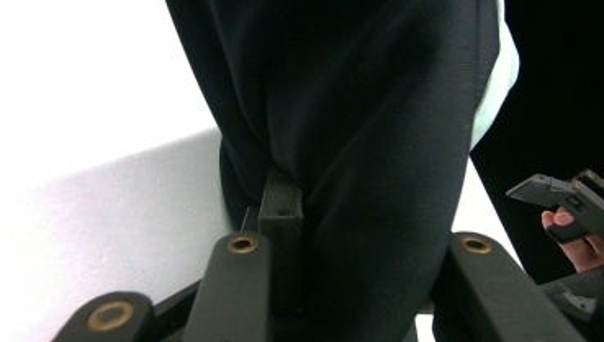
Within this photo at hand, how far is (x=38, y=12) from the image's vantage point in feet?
0.589

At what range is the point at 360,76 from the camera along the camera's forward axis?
0.213 feet

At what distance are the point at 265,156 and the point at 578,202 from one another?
0.255 meters

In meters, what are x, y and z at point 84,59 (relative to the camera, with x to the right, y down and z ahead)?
(-0.115, -0.059, 0.188)

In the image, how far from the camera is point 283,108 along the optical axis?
82 mm

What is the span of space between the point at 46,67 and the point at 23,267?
9.5 centimetres

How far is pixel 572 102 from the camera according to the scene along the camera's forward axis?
961 millimetres

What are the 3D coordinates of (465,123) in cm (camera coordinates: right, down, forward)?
(2.9, -0.8, 6.1)

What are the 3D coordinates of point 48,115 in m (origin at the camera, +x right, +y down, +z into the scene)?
(-0.121, -0.027, 0.170)

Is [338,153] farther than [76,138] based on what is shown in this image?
No

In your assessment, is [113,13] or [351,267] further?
[113,13]

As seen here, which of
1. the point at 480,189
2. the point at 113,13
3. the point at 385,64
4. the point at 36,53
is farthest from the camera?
the point at 480,189

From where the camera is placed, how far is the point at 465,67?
59 mm

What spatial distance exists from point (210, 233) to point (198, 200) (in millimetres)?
20

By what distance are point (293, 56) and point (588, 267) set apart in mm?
316

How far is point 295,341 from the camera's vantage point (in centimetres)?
8.0

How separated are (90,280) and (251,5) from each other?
0.497ft

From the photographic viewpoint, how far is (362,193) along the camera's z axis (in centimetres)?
6.6

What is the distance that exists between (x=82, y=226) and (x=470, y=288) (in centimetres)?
17.0

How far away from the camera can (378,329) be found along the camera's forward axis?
0.071 m

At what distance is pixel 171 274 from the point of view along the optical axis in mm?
188

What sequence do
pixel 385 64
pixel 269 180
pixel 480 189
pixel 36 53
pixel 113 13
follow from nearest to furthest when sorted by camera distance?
pixel 385 64 < pixel 269 180 < pixel 36 53 < pixel 113 13 < pixel 480 189

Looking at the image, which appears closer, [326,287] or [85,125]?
[326,287]
